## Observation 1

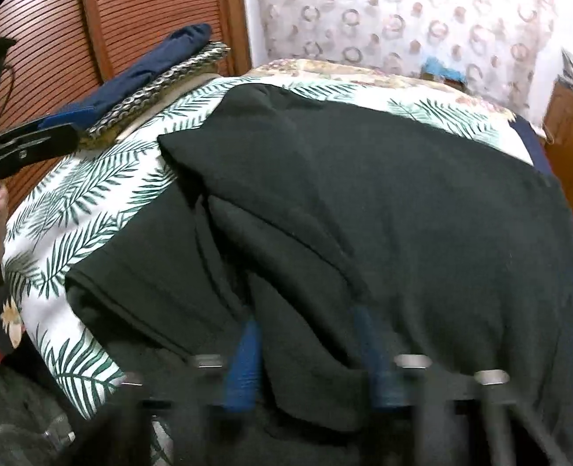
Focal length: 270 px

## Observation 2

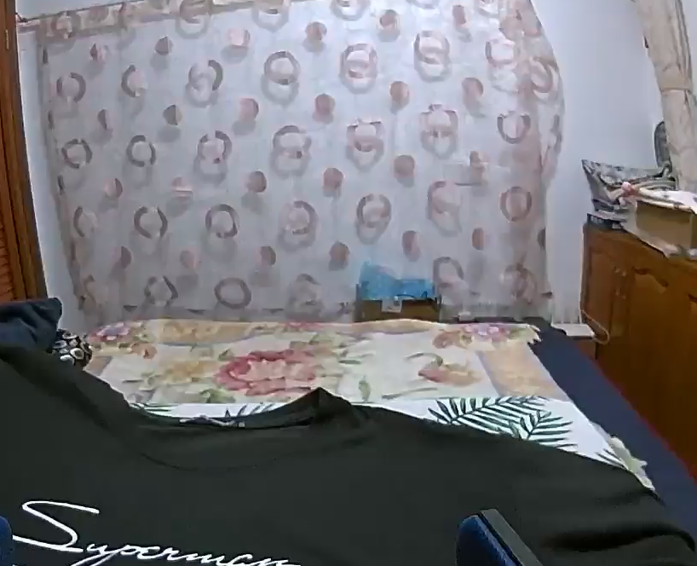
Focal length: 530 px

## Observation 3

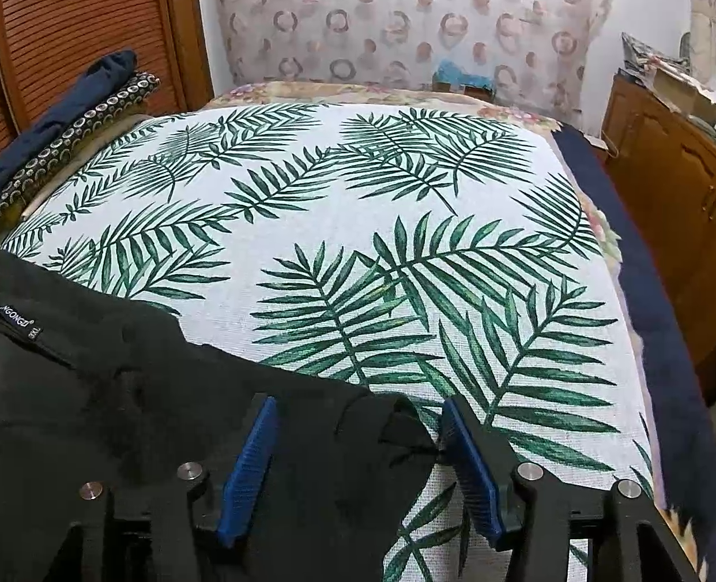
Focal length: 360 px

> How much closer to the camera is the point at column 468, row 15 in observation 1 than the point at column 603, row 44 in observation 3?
22.6 centimetres
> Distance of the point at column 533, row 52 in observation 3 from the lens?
roughly 147.5 centimetres
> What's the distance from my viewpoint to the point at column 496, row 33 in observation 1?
roughly 108.1 centimetres
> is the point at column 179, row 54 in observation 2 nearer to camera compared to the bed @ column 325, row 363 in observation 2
no
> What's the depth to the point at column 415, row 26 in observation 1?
roughly 132.8 centimetres
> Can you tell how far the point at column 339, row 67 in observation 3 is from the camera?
roughly 176.0 centimetres
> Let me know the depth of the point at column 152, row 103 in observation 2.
roughly 207.1 centimetres
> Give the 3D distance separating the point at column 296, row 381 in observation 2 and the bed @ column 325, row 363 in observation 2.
roughly 12.9 centimetres
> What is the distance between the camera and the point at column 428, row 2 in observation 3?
roughly 143.5 centimetres
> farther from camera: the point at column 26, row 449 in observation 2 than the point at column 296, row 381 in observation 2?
no
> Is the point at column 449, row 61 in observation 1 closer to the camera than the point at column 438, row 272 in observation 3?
no
